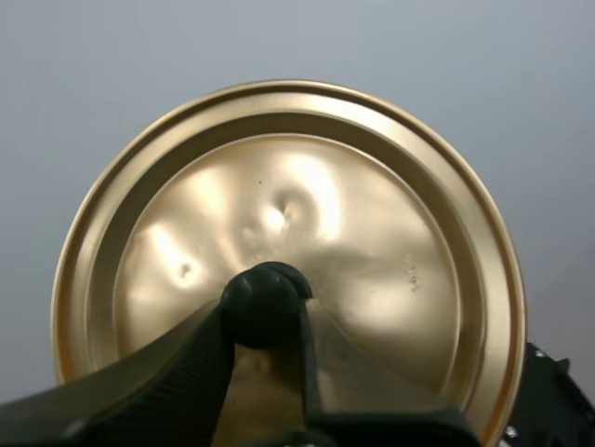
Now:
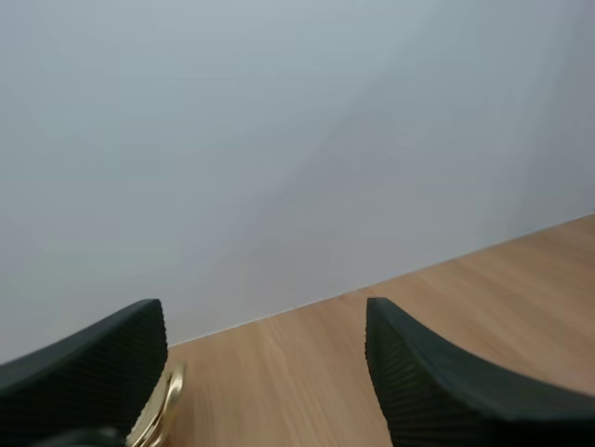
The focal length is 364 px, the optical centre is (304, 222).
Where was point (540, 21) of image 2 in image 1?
out of view
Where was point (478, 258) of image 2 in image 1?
out of view
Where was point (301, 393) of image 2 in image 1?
out of view
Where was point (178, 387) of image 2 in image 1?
out of view
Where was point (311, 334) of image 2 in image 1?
out of view
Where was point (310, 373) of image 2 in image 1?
out of view
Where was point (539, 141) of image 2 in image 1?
out of view
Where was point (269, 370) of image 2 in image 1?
out of view
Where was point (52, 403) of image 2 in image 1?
on the gripper
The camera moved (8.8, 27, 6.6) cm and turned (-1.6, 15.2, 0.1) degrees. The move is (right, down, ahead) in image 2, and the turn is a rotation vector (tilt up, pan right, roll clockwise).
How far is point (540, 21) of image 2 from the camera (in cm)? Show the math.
Match in image 1: out of view, so can't triangulate
Depth ~ 52.3 cm
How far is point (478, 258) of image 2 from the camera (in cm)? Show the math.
Match in image 1: out of view, so can't triangulate
Depth ~ 59.8 cm
